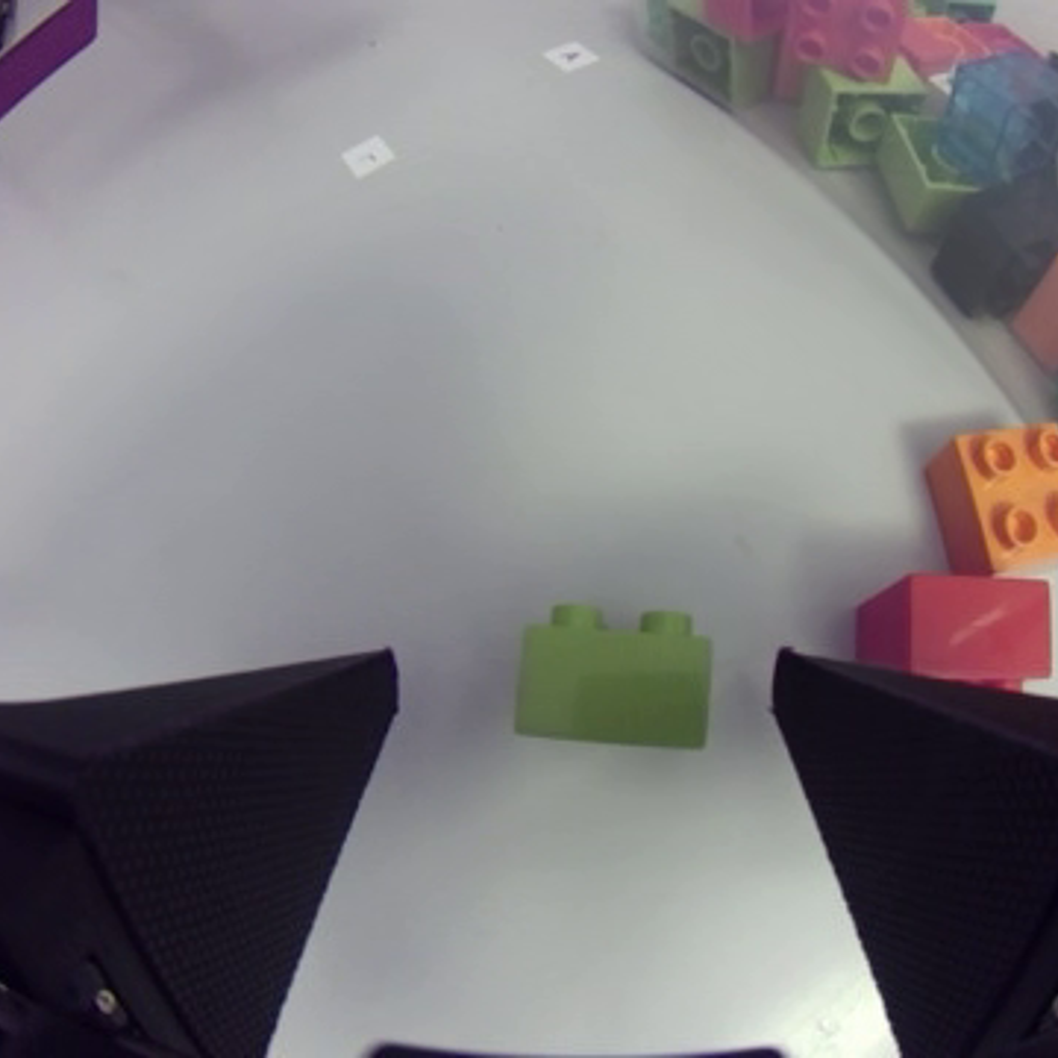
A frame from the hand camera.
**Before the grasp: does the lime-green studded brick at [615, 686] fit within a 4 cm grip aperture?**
Yep

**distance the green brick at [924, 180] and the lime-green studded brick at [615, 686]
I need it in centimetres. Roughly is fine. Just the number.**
13

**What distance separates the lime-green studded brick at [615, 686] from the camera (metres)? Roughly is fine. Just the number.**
0.11

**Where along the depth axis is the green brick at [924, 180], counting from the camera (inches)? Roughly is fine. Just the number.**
5

